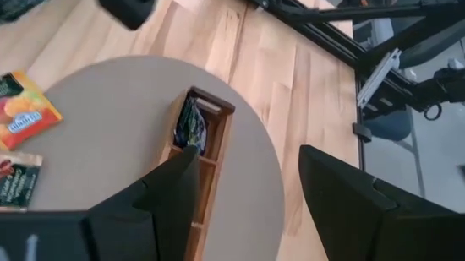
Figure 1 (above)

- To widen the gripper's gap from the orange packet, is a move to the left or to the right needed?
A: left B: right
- B
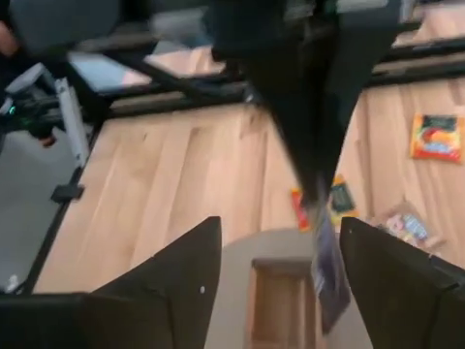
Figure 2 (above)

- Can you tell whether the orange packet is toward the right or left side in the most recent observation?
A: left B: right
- B
